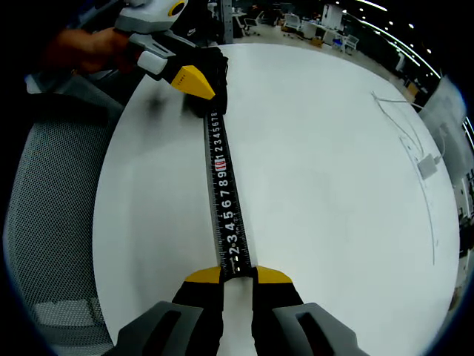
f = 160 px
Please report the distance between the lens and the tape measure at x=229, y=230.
Somewhere near 12 centimetres.
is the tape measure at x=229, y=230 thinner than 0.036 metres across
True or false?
True.
